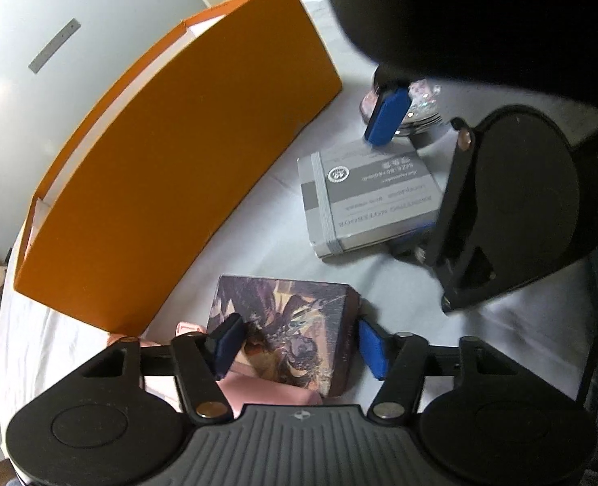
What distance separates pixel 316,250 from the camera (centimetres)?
Approx. 18.0 centimetres

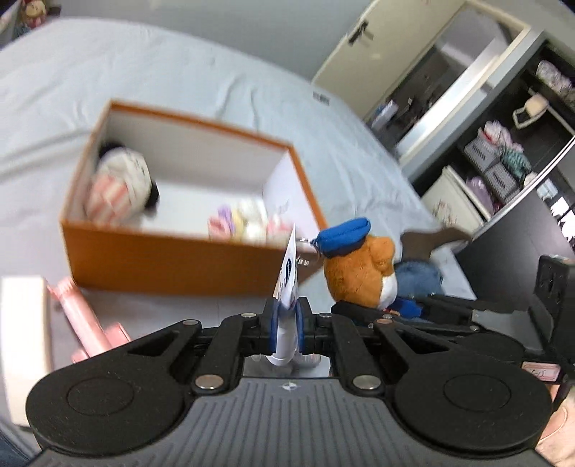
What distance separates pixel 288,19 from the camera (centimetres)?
Approx. 151.8 centimetres

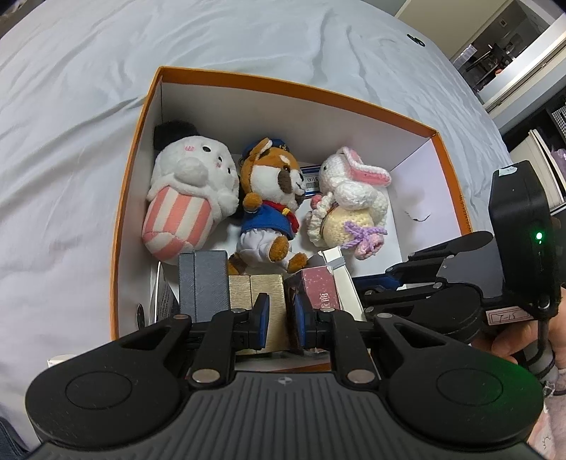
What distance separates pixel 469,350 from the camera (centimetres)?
Approx. 6.0 centimetres

